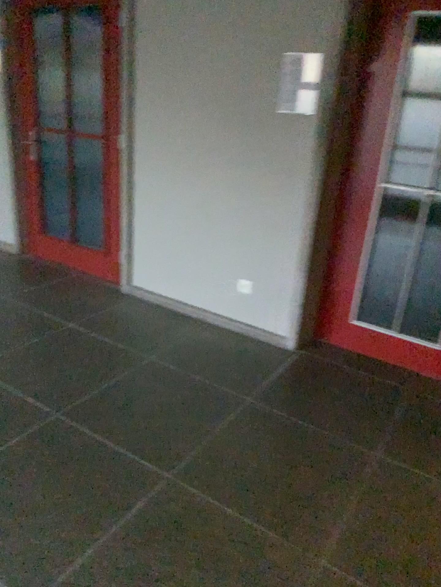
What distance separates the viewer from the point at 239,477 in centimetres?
204

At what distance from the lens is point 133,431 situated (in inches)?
88.5

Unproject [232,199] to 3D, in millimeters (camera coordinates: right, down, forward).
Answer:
(78, -556, 3092)

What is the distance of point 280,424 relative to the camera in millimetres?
2379

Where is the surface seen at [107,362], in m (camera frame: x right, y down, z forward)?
(-0.64, 0.43, 2.79)

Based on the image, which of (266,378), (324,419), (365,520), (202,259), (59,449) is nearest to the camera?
(365,520)

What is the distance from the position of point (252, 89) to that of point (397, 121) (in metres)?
0.83

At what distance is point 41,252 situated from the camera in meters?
4.23

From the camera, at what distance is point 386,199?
2896 mm

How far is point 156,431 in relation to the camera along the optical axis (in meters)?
2.27

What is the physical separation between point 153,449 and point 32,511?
55cm

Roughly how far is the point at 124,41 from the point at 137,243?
53.9 inches

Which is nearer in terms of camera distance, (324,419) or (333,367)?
(324,419)

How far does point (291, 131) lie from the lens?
9.14ft

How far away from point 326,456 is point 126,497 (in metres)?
0.89

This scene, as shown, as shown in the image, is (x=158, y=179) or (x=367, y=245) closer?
(x=367, y=245)

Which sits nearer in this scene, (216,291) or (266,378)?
(266,378)

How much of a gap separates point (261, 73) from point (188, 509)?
2.28 metres

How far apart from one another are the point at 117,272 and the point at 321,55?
6.85 ft

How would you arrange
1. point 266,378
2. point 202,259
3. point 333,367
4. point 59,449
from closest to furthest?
1. point 59,449
2. point 266,378
3. point 333,367
4. point 202,259

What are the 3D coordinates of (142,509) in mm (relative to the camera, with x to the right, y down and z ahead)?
(-288, 830, 1819)

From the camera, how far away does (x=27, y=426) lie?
2.24 m

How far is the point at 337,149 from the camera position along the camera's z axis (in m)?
2.83
